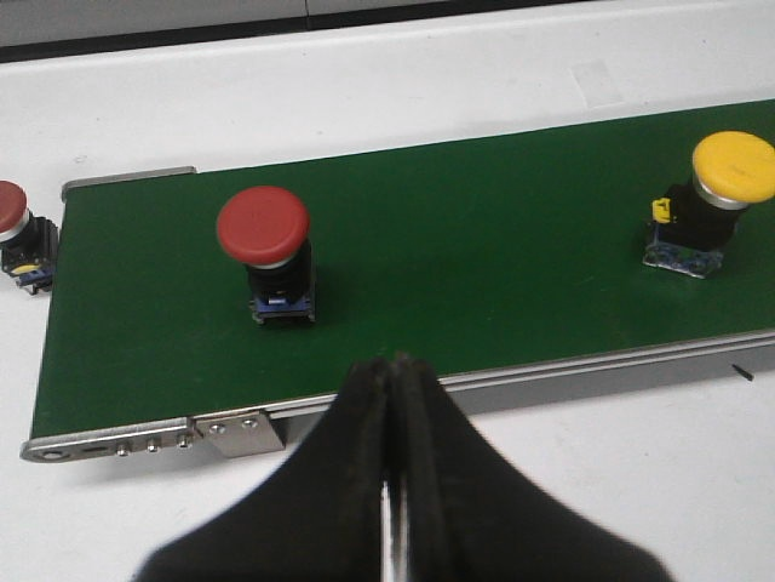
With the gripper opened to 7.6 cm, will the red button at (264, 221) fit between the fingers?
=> yes
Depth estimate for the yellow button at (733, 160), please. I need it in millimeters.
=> The depth is 262 mm.
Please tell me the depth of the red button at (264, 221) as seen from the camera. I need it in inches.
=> It's 9.9 in away.
